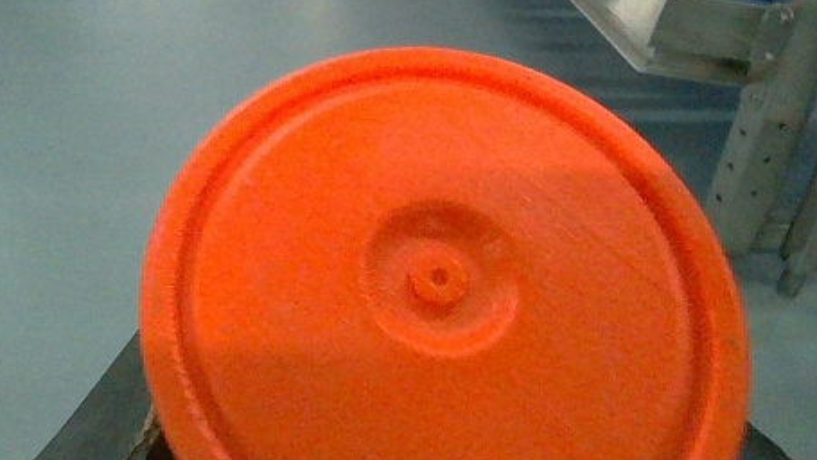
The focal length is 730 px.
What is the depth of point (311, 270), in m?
0.06
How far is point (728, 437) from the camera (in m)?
0.06
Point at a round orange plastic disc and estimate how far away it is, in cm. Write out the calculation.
Location: (440, 324)
Opposite edges: (142, 300), (737, 300)
Apparent size = 737 - 142 = 595 px
True size ≈ 5.3 cm
Distance = focal length * true size / apparent size = 730 * 5.3 / 595 = 6.5 cm
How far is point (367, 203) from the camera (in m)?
0.06
